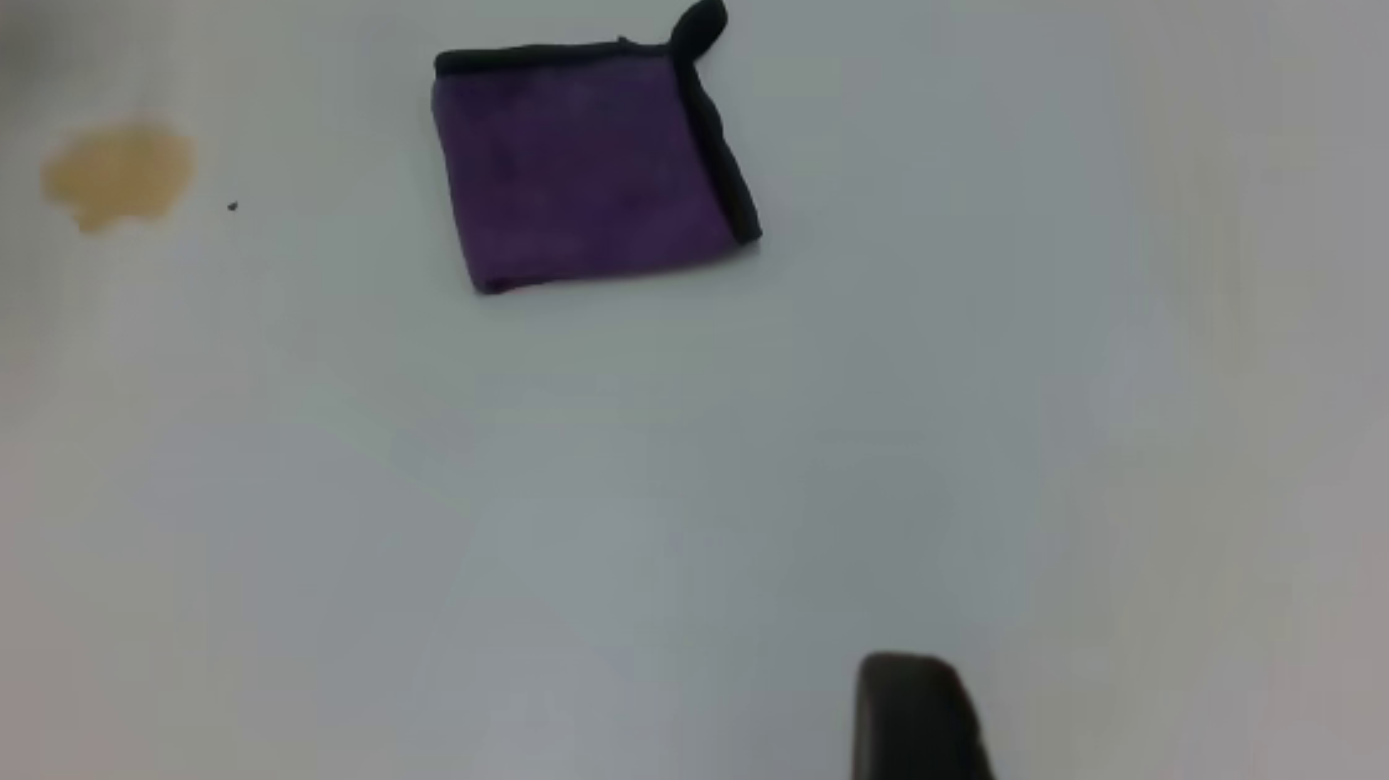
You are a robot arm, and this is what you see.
Which way should someone move the stain at 115,177 so it appears centred left-to-right in the photo, with the camera unchanged?
A: right
B: left

A

Which side is the stain at 115,177 on compared to the rag at 583,177 in the image, right or left?
A: right
B: left

B

Is the stain at 115,177 narrow enough to fit between fingers with a 3.2 centimeters opening?
A: Yes
B: No

B

